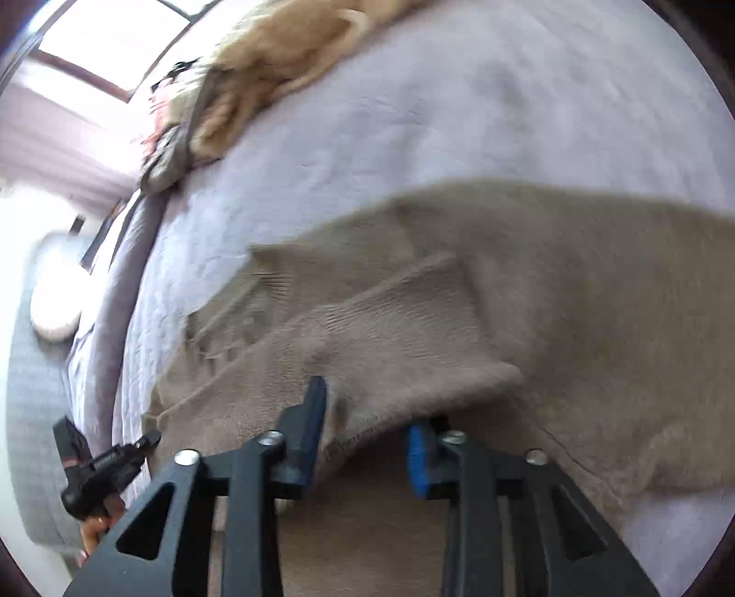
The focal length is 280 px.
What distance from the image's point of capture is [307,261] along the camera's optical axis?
0.16m

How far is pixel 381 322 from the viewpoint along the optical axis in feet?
0.42

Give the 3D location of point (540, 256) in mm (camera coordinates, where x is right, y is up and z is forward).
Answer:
(81, 27, 109)

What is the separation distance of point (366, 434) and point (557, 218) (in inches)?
5.18

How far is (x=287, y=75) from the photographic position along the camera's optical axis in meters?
0.26

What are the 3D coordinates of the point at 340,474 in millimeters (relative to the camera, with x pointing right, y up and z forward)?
(-11, -81, 128)

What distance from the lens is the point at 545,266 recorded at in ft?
0.35

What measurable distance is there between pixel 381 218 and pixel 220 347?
14.9 centimetres

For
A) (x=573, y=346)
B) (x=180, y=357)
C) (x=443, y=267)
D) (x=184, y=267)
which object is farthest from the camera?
(x=184, y=267)

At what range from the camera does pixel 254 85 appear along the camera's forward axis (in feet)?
0.81

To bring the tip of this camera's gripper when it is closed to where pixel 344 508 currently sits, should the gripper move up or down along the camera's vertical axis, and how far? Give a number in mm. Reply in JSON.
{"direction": "down", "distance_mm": 65}

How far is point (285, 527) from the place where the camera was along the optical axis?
0.13m

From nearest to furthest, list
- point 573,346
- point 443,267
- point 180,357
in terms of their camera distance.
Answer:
point 573,346, point 443,267, point 180,357

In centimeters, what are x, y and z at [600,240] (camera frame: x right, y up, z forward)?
(11.1, 3.5, 9.4)

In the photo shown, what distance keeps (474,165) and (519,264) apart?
68 mm

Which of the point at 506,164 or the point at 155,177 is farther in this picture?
the point at 155,177

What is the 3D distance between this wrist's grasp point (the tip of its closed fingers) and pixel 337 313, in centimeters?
4.1

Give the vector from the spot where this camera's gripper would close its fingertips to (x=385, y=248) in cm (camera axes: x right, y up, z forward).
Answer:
(1.1, 7.1, 1.5)

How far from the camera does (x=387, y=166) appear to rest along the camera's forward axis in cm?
16.5

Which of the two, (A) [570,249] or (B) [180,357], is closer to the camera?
(A) [570,249]

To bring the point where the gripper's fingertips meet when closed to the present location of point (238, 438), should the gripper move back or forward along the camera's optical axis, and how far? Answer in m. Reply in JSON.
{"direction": "forward", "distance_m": 0.026}

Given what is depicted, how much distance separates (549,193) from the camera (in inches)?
4.41

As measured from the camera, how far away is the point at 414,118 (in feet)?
0.53

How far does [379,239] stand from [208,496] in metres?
0.14

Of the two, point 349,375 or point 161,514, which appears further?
point 349,375

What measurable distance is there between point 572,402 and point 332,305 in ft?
0.41

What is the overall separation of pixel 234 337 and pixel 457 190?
0.565 feet
